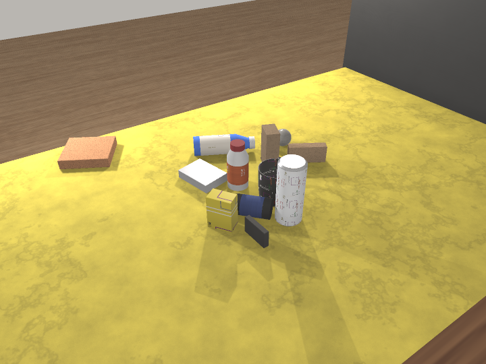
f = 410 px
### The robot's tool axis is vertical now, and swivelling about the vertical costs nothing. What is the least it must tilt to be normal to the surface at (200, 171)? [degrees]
roughly 0 degrees

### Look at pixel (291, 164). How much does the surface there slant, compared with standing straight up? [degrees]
roughly 89 degrees

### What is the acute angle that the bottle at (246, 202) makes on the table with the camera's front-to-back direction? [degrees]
roughly 76 degrees

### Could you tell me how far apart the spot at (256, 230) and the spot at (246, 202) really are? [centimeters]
roughly 6.9 centimeters

